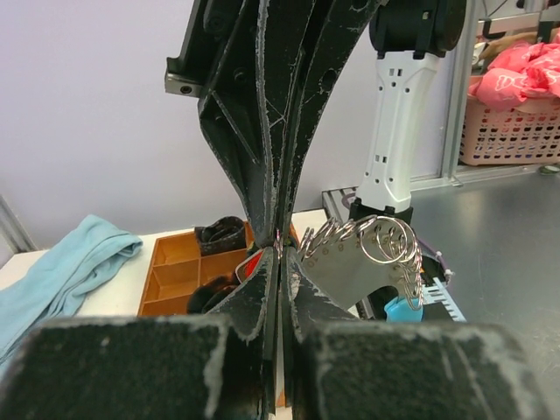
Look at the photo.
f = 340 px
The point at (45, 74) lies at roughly 63.4cm from the camera.
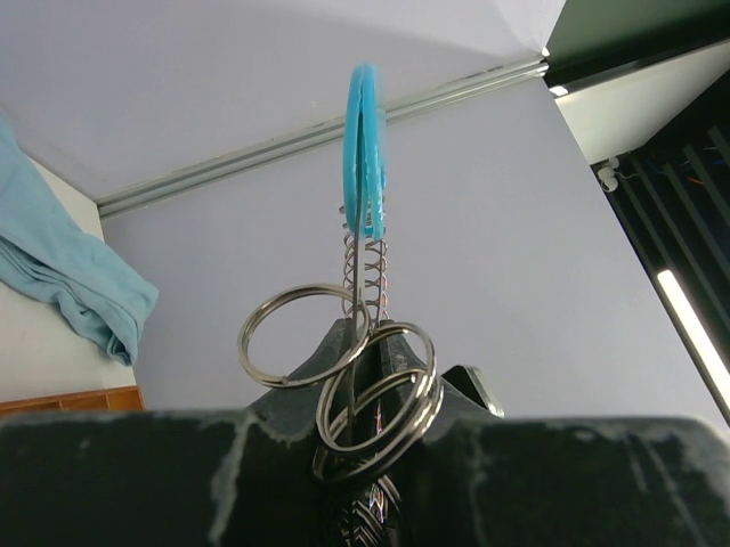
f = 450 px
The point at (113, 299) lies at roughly 61.7cm from the camera.
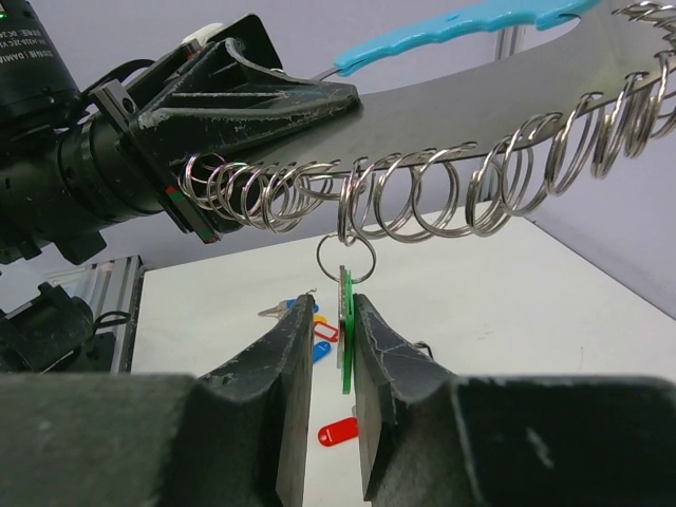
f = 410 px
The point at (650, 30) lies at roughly 9.7cm from the camera.
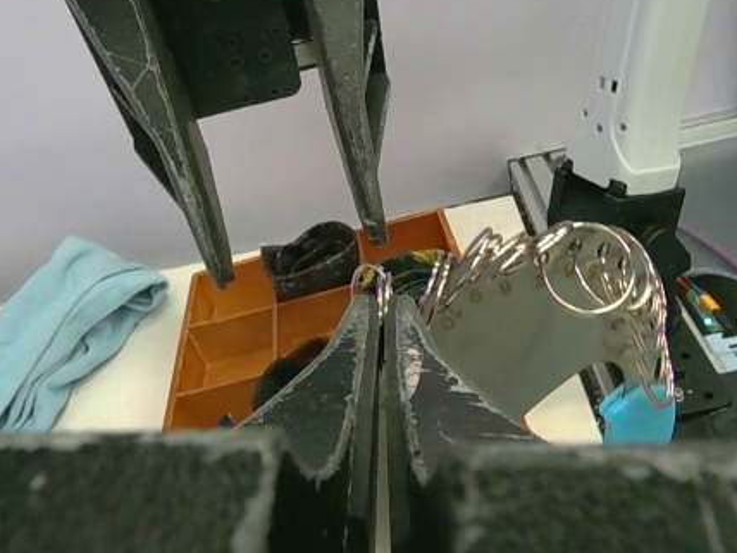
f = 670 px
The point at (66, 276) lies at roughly 72.1cm from the camera.
